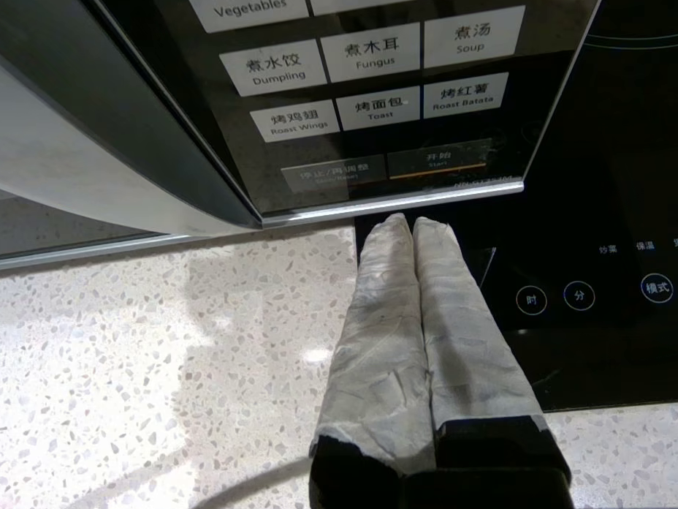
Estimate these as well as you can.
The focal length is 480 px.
- Could you estimate how far the Start button at x=437, y=159 is from the camera?
- 15.6 centimetres
- Find the distance between the black keypad panel at x=364, y=81 and the camera.
- 11.9 centimetres
- How much distance separates the camera from the spot at x=641, y=111?
- 21.4 centimetres
